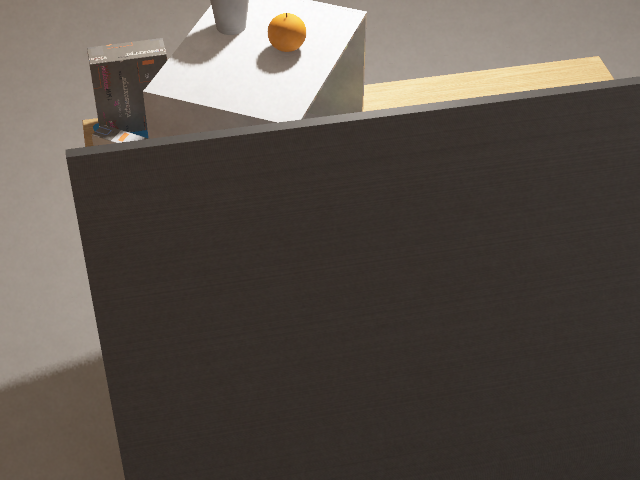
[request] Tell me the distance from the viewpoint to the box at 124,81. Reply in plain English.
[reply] The camera is 2.62m from the box at 124,81.
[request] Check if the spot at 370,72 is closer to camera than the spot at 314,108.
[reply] no
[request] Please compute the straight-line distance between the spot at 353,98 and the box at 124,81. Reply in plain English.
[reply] Roughly 0.51m in a straight line.
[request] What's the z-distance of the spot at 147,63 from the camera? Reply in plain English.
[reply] Estimated at 2.61m.
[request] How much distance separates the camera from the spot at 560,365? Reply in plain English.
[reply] The spot at 560,365 sits about 2.51m away.
